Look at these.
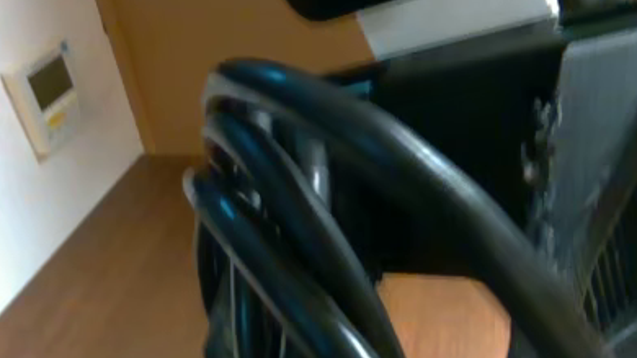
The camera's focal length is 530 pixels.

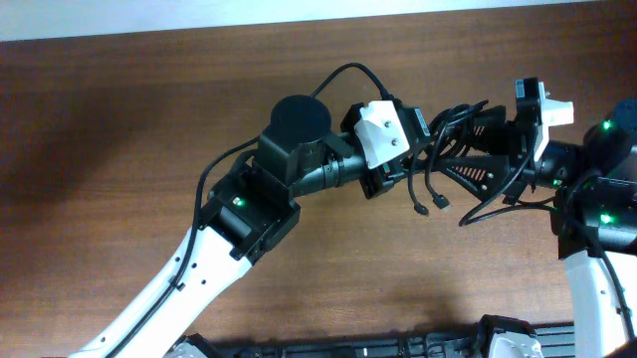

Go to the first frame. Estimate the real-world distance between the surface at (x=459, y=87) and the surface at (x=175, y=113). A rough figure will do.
Roughly 84 centimeters in a straight line.
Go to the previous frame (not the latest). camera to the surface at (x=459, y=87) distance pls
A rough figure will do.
About 13 centimeters.
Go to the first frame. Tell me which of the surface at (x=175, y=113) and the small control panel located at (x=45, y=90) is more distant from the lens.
The surface at (x=175, y=113), by depth.
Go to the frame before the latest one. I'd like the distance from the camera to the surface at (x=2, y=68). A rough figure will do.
I'd estimate 65 centimeters.
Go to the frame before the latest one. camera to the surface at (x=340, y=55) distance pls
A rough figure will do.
About 80 centimeters.
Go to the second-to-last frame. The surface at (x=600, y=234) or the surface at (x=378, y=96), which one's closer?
The surface at (x=600, y=234) is closest.
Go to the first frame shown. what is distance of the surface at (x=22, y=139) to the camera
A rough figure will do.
Maybe 69 centimeters.
